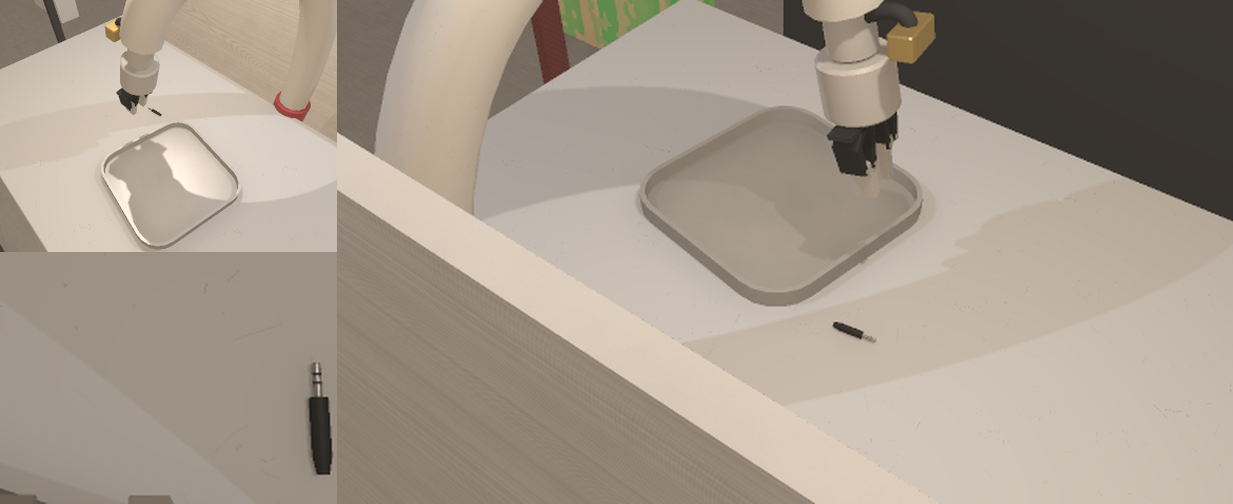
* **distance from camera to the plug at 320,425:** 26.7 cm
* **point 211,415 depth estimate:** 27.2 cm
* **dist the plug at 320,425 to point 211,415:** 4.2 cm
